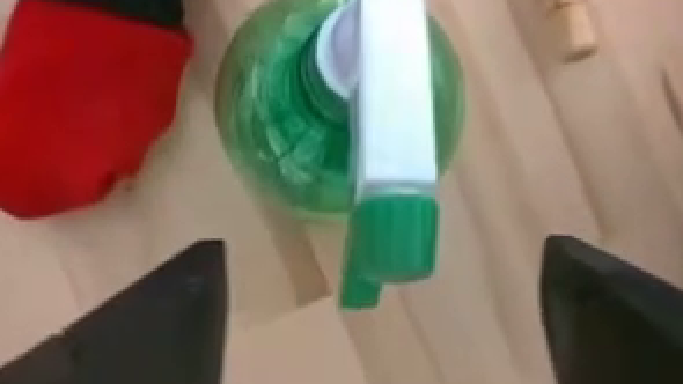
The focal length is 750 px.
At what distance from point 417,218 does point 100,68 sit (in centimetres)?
14.9

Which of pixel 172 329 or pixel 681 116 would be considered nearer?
pixel 172 329

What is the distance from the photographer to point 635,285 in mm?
89

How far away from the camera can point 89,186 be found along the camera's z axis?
0.816ft

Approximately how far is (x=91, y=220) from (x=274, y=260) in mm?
73

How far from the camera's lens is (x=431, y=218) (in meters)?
0.139

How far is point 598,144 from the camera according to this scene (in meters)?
0.315

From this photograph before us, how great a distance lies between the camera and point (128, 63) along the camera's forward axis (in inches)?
9.77

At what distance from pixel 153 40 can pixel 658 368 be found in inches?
8.24

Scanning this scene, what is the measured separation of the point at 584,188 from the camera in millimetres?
313

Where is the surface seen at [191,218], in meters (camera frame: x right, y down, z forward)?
(-0.059, 0.010, 0.294)

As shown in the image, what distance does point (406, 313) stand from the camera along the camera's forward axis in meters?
0.301

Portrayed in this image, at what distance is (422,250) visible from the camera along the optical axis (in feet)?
0.452

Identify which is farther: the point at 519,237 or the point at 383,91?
the point at 519,237

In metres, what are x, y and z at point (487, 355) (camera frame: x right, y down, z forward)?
(0.058, 0.064, 0.304)

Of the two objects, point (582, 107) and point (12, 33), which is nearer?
point (12, 33)

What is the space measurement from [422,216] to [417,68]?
28 millimetres
